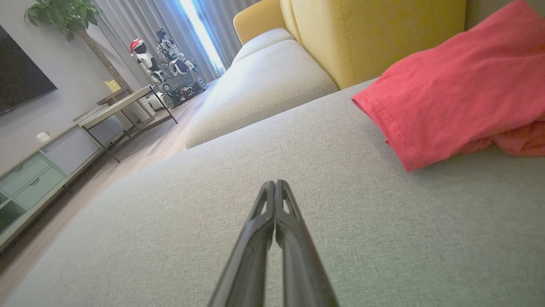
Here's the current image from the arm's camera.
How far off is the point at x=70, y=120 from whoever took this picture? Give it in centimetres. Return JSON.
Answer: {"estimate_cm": 228}
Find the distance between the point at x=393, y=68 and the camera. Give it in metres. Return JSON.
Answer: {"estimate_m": 0.25}
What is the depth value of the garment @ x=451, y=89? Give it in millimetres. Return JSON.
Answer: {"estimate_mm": 185}
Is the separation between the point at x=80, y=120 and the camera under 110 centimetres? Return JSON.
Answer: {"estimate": false}
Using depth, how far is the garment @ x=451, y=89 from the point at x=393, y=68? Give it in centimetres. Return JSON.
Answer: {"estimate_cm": 8}
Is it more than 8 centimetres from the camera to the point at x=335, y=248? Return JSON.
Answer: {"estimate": true}
